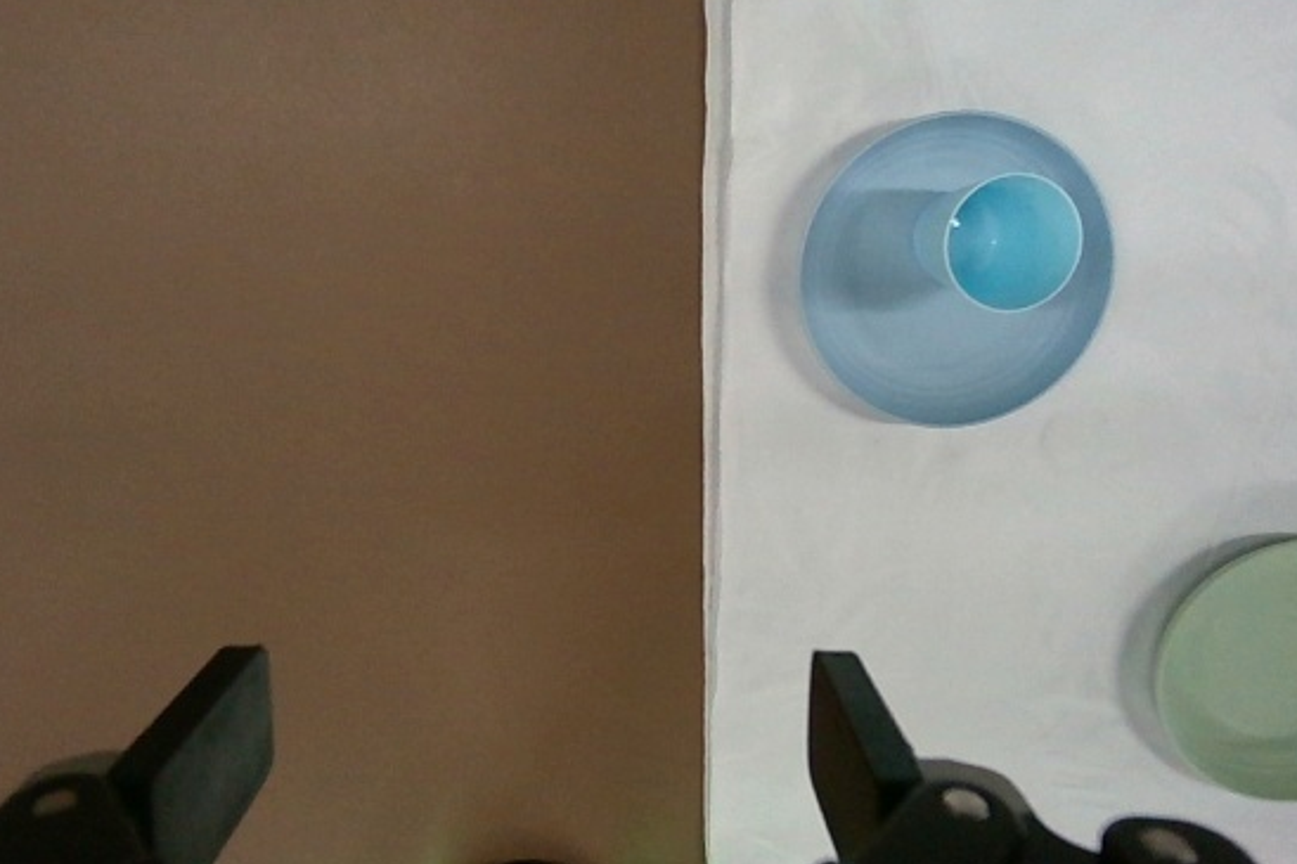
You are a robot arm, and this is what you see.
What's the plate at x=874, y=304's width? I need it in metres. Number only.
0.198
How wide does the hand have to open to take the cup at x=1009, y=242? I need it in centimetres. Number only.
9.2
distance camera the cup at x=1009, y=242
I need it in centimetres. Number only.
54.7
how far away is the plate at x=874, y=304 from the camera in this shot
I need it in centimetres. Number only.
59.1
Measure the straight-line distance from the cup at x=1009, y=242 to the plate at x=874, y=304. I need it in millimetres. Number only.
88
